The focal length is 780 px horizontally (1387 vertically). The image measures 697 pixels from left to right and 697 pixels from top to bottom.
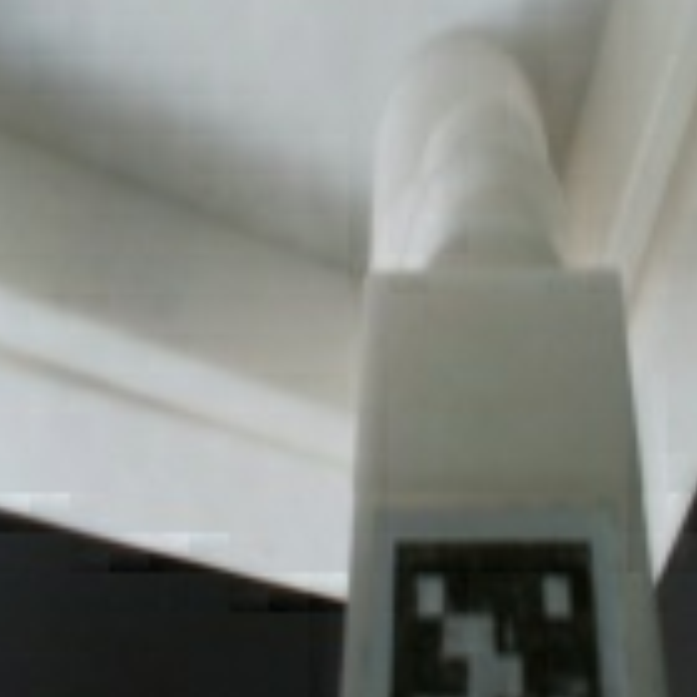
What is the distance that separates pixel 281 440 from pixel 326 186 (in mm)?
29

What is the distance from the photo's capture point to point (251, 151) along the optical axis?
151 millimetres

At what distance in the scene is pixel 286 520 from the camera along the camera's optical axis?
0.492 feet

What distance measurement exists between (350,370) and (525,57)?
0.148 ft

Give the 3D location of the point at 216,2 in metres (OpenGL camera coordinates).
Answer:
(-0.023, 0.034, -0.142)

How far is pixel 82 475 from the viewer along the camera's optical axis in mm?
148

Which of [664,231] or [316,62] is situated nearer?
[664,231]

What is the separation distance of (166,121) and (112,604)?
80 millimetres

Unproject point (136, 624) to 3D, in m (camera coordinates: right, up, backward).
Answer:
(-0.052, -0.039, -0.201)

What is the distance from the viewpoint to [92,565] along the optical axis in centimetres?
19.4

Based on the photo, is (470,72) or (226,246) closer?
(470,72)

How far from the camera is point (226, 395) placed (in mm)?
140

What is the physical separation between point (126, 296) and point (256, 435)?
25 millimetres

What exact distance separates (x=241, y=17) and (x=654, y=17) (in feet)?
0.229

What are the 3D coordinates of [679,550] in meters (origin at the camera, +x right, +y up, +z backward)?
(0.081, -0.028, -0.185)

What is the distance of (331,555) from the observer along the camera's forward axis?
152 millimetres

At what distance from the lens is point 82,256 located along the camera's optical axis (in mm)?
142

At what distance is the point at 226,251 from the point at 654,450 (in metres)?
0.082

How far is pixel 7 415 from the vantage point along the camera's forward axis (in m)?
0.144

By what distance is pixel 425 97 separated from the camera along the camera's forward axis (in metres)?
0.132
